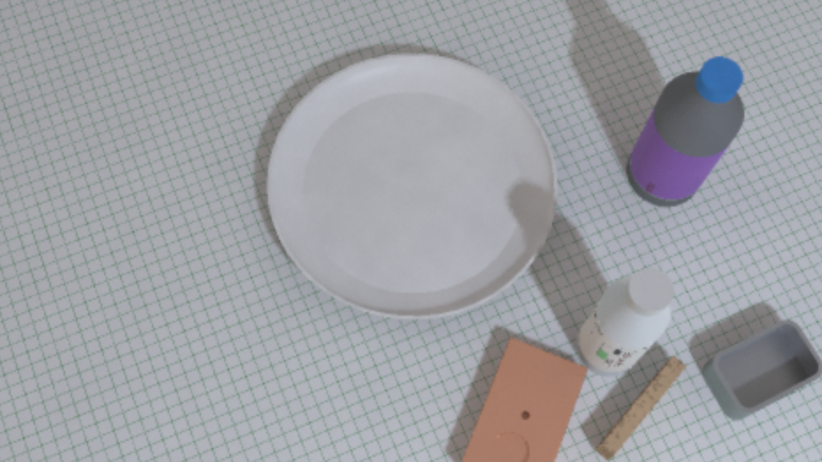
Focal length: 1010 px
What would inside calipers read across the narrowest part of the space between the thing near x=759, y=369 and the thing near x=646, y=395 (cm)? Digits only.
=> 1.9
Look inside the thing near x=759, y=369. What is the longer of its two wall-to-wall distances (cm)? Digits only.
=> 7.1
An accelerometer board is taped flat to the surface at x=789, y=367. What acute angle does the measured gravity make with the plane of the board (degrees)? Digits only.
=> 89
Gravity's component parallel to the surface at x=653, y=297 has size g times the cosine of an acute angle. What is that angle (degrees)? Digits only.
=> 90
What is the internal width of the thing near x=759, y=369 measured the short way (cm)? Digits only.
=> 4.4
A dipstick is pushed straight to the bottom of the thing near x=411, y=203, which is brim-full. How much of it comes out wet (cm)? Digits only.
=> 1.8
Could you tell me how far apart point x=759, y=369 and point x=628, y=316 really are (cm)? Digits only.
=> 17.8
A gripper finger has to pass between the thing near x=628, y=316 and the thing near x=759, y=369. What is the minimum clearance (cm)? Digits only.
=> 5.2
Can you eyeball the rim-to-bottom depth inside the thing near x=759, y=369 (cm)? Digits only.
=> 2.6
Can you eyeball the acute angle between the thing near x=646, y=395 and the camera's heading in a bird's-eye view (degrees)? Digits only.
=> 39
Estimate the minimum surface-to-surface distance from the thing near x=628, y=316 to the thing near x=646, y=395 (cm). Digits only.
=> 1.8
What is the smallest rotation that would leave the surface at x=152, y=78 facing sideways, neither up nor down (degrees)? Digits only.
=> 90
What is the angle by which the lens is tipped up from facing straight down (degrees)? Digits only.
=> 21
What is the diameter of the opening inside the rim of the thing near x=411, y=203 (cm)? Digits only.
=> 23.2
